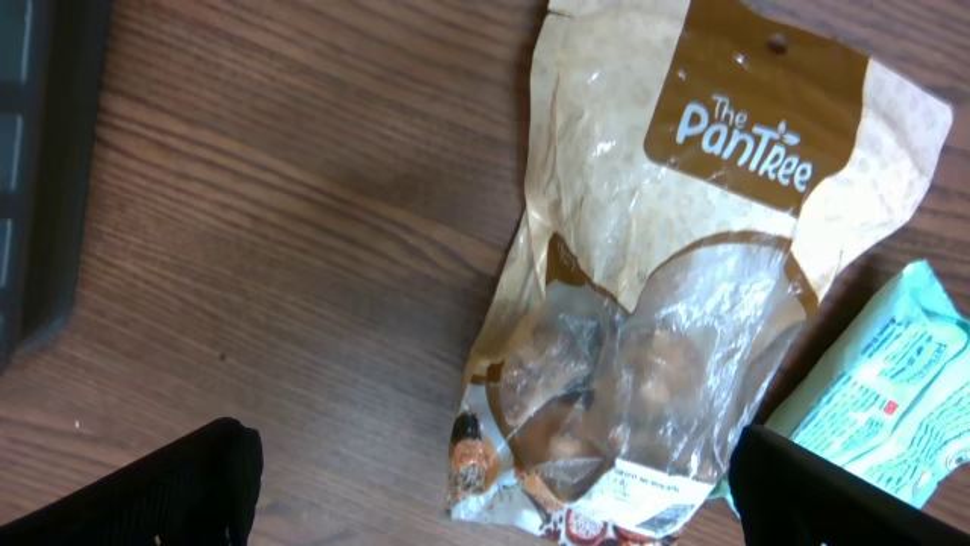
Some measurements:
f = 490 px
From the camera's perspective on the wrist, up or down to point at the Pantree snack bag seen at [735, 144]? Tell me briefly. Up from the camera's view.
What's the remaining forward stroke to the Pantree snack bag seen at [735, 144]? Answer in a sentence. It's 8.9 cm.
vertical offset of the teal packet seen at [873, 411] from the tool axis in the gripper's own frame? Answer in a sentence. Move the gripper 5.7 cm down.
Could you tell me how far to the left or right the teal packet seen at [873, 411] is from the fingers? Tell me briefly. 14.9 cm right or so.
